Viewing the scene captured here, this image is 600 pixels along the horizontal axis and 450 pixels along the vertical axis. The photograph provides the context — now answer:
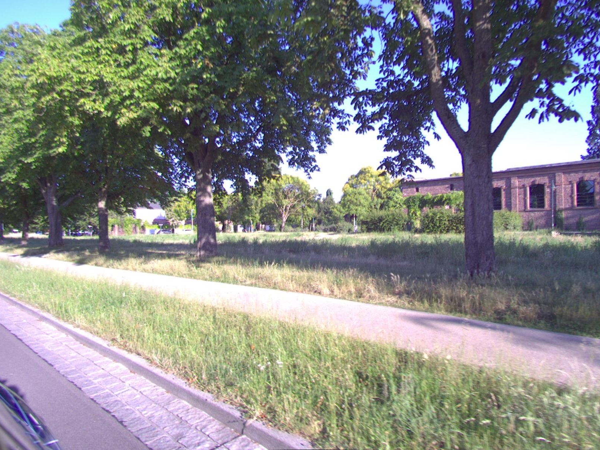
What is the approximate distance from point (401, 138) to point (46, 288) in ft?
30.0

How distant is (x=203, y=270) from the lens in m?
9.88

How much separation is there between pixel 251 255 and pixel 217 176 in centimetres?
636

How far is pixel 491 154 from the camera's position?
706 centimetres

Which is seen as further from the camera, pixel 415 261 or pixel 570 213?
pixel 570 213

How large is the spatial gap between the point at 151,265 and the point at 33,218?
3578cm

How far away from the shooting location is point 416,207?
36667 millimetres

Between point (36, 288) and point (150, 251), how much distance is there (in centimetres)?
781

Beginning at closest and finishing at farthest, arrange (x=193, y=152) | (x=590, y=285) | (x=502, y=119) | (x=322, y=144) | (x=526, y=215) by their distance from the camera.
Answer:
(x=590, y=285), (x=502, y=119), (x=193, y=152), (x=322, y=144), (x=526, y=215)

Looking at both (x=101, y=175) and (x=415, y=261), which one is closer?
(x=415, y=261)

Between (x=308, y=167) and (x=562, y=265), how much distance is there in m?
11.2

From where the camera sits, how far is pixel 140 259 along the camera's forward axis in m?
13.1

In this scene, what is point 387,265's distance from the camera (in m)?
8.07

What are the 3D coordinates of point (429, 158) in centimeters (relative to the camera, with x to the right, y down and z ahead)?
(415, -206, 1176)

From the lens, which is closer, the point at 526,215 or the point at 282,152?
the point at 282,152

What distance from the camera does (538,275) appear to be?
6.07 m

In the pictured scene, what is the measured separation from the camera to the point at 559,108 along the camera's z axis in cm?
616

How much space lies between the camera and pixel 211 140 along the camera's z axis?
13528 mm

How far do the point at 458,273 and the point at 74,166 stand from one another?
2079 cm

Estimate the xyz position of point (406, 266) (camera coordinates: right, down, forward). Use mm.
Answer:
(2239, 832, 7741)

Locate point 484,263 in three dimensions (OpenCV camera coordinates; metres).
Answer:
(3.48, 0.70, 6.92)

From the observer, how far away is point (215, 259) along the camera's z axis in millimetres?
10602

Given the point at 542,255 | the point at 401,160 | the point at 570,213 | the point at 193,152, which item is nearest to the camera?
the point at 542,255
